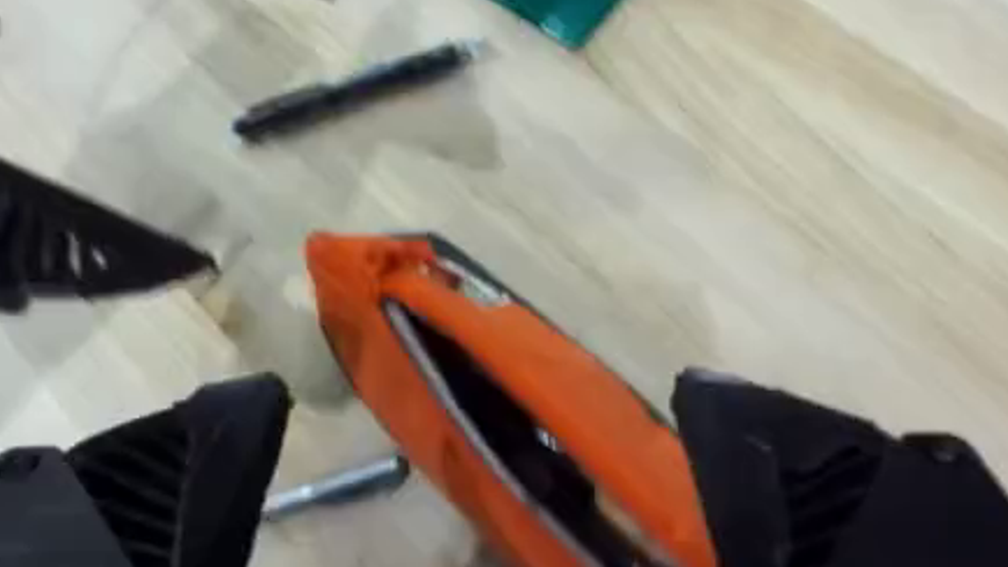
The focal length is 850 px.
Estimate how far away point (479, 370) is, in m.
0.305
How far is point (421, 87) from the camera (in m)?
0.450
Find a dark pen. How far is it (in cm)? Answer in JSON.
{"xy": [317, 101], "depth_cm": 45.5}
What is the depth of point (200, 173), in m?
0.469
